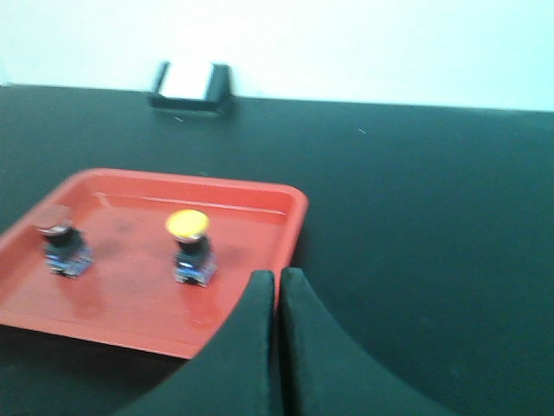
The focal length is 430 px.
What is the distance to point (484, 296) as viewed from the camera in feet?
1.427

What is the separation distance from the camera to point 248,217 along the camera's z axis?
0.559m

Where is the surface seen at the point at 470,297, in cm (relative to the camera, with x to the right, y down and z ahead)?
(19.5, 10.5, 43.5)

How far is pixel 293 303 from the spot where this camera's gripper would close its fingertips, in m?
0.026

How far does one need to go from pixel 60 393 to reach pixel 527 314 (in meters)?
0.433

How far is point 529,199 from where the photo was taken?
1.860 feet

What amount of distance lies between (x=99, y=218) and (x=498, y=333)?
47.9 centimetres

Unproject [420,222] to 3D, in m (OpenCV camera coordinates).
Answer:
(0.180, 0.036, 0.539)

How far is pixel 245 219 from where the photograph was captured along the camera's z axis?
554 millimetres

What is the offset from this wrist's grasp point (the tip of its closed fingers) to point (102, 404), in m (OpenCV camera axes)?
(-0.145, 0.145, 0.239)

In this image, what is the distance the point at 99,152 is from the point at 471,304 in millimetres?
600

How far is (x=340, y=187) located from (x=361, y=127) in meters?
0.198

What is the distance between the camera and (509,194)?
58.0 centimetres

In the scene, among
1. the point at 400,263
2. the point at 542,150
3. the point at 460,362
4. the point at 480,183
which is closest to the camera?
the point at 460,362

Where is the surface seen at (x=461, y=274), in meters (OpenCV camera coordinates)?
(0.199, 0.086, 0.462)

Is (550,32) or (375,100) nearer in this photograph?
(550,32)

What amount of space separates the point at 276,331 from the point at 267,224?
0.426 m

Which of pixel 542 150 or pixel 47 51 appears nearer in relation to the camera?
pixel 542 150

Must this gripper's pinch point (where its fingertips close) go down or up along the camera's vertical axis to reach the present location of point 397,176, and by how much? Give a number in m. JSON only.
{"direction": "up", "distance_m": 0.056}

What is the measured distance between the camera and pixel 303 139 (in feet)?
2.405

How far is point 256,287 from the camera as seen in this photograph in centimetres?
10.4

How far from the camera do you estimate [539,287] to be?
0.443 meters

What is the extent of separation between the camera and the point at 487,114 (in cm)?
78.1

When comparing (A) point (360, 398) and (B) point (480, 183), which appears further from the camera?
(B) point (480, 183)

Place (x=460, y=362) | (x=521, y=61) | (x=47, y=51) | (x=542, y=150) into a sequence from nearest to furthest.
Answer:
1. (x=460, y=362)
2. (x=542, y=150)
3. (x=521, y=61)
4. (x=47, y=51)

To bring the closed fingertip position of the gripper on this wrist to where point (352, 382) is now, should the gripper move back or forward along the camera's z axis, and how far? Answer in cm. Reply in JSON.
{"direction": "back", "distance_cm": 5.3}

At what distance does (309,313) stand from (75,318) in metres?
0.409
